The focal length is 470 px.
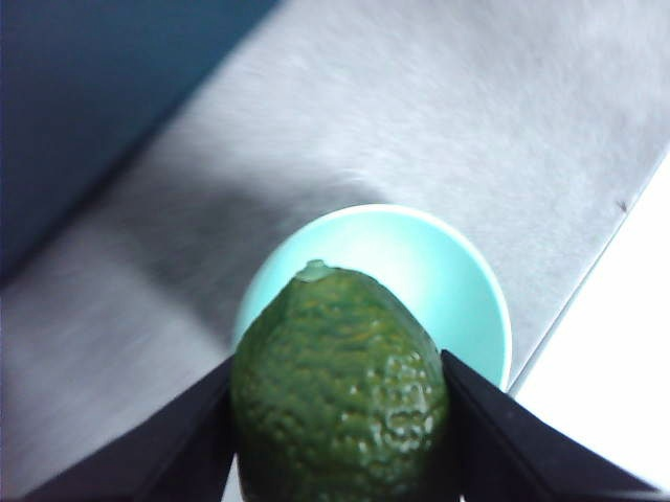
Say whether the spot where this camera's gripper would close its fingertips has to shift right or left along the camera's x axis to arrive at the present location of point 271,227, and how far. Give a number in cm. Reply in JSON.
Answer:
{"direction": "left", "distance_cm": 3.9}

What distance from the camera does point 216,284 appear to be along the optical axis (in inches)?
9.70

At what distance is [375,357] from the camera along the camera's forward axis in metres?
0.094

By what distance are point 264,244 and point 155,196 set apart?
0.060m

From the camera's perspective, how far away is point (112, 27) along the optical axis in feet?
0.820

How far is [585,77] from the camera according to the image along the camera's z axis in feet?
1.025

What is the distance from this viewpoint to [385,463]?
8.7 cm

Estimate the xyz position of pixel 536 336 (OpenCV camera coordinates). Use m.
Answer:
(0.114, 0.050, 0.282)

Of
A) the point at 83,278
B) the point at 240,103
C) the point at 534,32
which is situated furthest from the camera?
the point at 534,32

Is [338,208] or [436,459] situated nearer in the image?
[436,459]

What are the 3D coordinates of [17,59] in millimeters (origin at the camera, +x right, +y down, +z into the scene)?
(-163, -97, 238)

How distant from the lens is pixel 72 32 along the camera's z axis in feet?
0.804

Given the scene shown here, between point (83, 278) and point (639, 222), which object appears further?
point (639, 222)

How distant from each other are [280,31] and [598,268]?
238 millimetres

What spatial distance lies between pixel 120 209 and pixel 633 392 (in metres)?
0.313

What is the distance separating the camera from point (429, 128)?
0.931ft

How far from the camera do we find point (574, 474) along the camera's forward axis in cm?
7.0

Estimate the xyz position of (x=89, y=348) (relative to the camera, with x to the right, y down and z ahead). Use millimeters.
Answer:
(-122, 47, 230)

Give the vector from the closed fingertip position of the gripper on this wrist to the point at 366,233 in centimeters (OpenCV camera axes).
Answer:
(1.2, -3.9, 13.4)

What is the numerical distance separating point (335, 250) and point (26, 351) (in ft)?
0.511

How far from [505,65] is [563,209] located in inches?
3.85

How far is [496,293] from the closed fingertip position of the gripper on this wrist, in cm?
12.0

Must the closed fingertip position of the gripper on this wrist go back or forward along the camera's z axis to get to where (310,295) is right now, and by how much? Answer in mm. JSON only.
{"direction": "back", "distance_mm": 19}

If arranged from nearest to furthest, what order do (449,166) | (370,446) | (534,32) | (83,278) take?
(370,446), (83,278), (449,166), (534,32)

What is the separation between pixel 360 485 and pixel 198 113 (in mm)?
221

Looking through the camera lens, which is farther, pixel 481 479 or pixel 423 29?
pixel 423 29

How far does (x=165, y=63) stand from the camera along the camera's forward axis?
25.4cm
